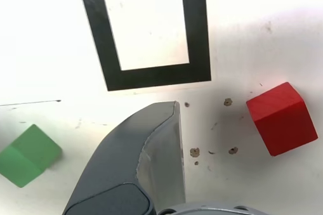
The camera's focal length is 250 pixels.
Figure out whether the red cube at (281, 127) or the green cube at (25, 155) is nearer the camera.
1: the red cube 2: the green cube
Answer:
1
I'm curious how wide the red cube at (281, 127) is.
1: 4cm 2: 2cm
Answer:
1
